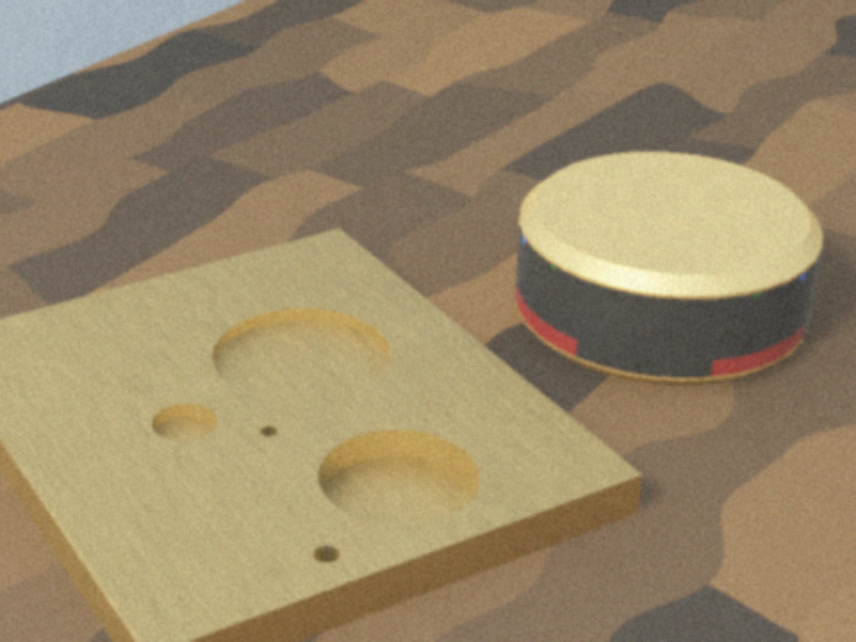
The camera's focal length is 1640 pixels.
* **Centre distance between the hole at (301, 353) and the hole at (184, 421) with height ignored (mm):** 44
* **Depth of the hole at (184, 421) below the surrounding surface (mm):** 4
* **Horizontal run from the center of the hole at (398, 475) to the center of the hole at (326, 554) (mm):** 35
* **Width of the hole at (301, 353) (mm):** 49
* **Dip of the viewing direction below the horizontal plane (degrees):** 31
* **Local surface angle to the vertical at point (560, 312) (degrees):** 0
